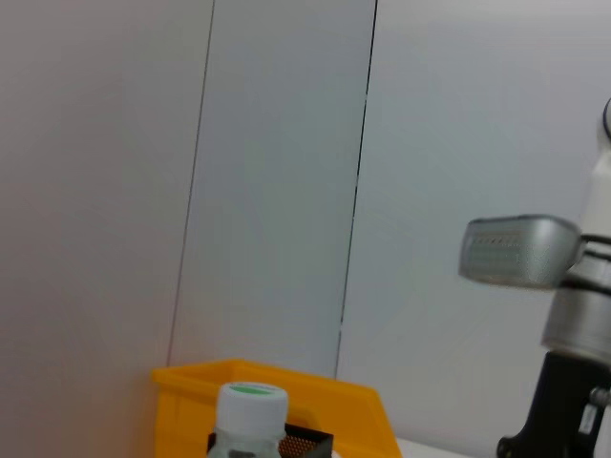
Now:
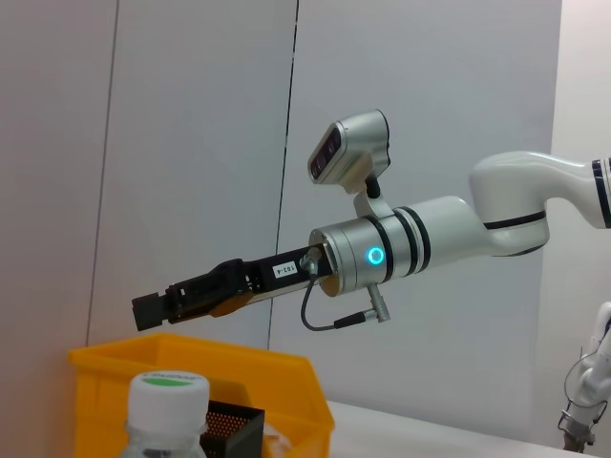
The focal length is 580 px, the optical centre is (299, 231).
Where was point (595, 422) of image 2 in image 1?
out of view
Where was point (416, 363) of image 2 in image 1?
[487, 403]
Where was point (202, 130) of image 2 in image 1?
[279, 166]
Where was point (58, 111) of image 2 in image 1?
[153, 149]
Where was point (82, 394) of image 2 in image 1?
[163, 411]
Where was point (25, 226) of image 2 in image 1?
[120, 252]
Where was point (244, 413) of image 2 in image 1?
[314, 437]
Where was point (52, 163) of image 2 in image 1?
[146, 196]
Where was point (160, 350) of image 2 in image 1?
[234, 374]
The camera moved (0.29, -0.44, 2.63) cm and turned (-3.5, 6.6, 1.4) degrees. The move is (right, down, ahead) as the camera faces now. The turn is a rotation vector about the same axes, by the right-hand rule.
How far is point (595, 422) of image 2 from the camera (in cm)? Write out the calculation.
Match in image 1: out of view, so can't triangulate
Estimated depth ~ 178.1 cm
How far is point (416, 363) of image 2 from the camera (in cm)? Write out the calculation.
Match in image 1: (487, 403)
Lens distortion: small
With the camera's turn undone = (487, 403) rotated by (3.5, -6.6, -1.4) degrees = (417, 357)
Disparity in y = 357 - 363 = -6 px, too small to triangulate
Estimated depth ~ 86.3 cm
